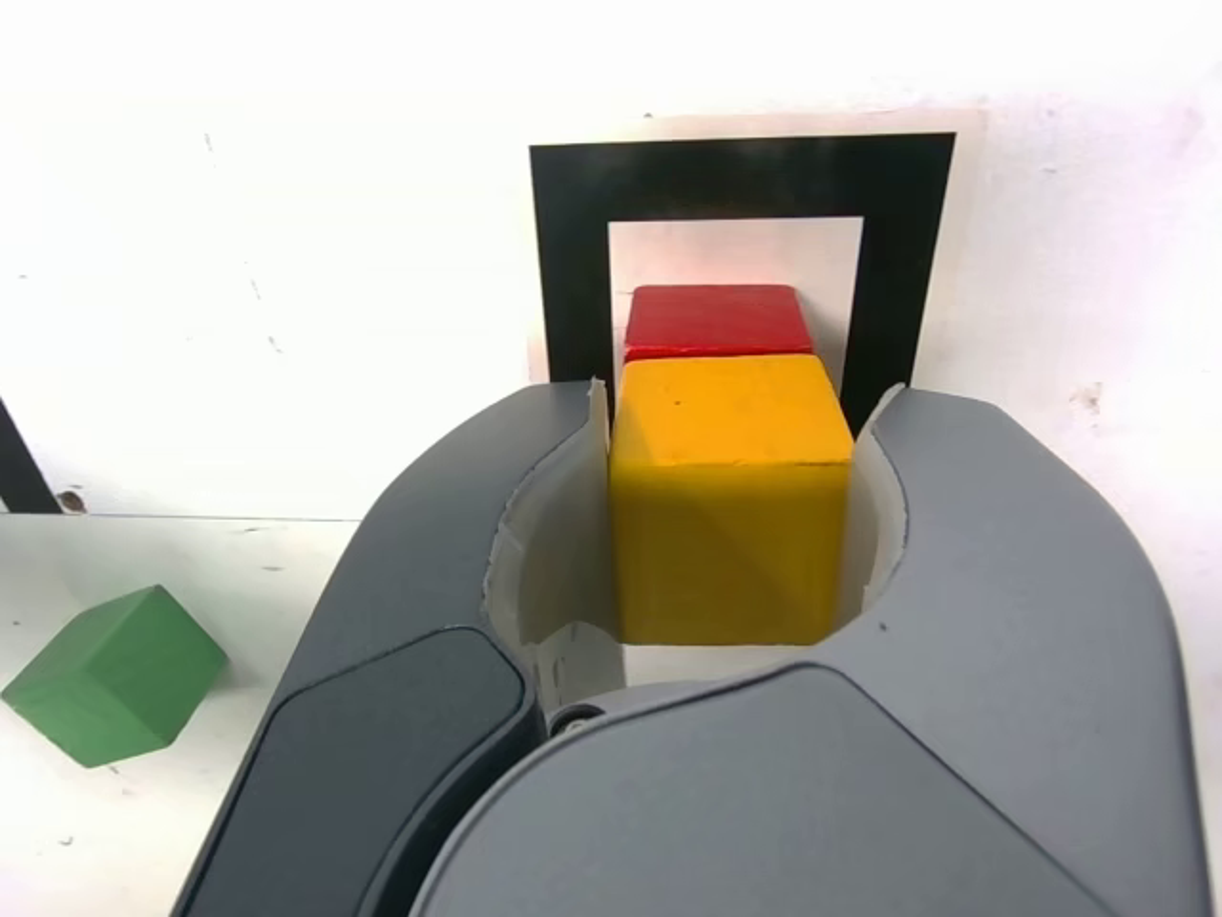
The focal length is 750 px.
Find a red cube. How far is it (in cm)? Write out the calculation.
Position in the image: (716, 319)
Opposite edges: (629, 324), (803, 316)
Apparent size = sqrt((803 - 629)^2 + (324 - 316)^2) = 174 px
True size ≈ 3.8 cm
Distance = focal length * true size / apparent size = 750 * 3.8 / 174 = 16.4 cm
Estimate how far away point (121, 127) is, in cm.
18.0
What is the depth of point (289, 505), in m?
0.24
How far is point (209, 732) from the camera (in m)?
0.30
